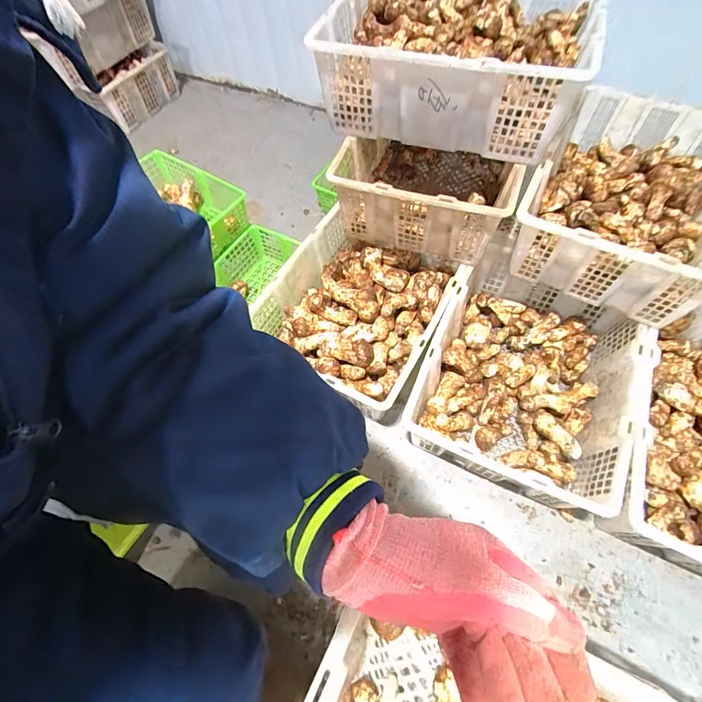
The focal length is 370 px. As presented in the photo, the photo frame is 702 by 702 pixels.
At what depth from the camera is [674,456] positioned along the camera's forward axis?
62.7 centimetres

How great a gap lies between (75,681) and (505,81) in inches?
34.03

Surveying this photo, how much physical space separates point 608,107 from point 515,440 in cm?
79.5

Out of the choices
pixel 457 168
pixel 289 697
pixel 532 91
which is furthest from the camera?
pixel 457 168

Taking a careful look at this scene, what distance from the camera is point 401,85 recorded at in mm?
635

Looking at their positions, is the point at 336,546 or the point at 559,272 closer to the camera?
the point at 336,546

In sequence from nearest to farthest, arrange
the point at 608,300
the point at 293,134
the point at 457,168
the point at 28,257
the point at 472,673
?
1. the point at 28,257
2. the point at 472,673
3. the point at 608,300
4. the point at 457,168
5. the point at 293,134

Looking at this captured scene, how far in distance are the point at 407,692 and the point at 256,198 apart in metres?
1.258

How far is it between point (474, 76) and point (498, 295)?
46.4 centimetres

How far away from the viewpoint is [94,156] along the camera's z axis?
0.668ft

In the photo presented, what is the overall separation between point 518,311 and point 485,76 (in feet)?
1.575

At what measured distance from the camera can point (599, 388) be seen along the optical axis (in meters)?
0.724

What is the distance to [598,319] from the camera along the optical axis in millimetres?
845

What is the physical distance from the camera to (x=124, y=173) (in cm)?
21.6

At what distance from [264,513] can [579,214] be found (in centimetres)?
80.6

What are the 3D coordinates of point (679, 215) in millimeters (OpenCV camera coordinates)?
(668, -277, 759)

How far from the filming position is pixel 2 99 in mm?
142

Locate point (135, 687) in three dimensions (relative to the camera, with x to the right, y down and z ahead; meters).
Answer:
(-0.139, 0.217, 0.240)

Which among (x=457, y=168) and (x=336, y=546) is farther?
(x=457, y=168)

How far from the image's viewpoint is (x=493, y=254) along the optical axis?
33.12 inches

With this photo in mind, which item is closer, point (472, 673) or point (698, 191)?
point (472, 673)

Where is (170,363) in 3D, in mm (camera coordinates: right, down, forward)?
(-113, 8, 234)

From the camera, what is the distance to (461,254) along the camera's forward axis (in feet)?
2.561
